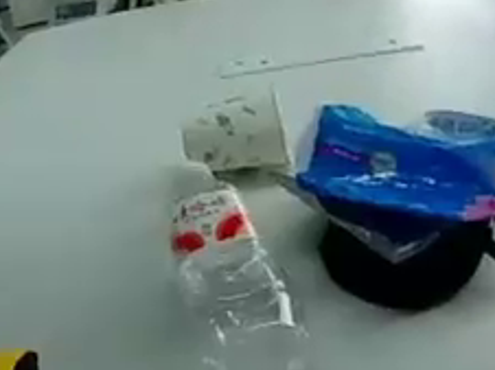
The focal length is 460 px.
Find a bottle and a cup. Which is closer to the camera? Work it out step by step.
Bottle: pixel (239, 303), depth ≈ 21.4 cm
Cup: pixel (239, 132), depth ≈ 35.9 cm
Depths: 21.4 < 35.9
Closer to the camera: bottle
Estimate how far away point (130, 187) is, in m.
0.389
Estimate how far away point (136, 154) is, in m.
0.438
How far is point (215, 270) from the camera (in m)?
0.224
